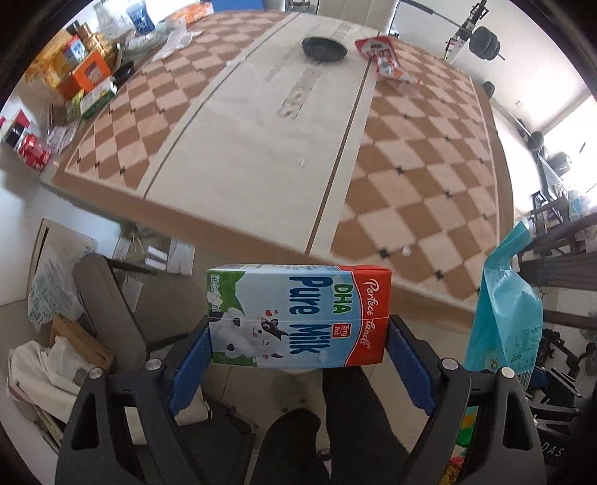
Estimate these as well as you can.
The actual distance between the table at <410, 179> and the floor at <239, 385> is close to 39 inches.
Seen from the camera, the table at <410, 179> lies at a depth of 11 inches.
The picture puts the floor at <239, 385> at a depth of 34 inches.
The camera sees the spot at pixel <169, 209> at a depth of 10 inches.
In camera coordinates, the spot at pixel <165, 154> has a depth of 10 inches.
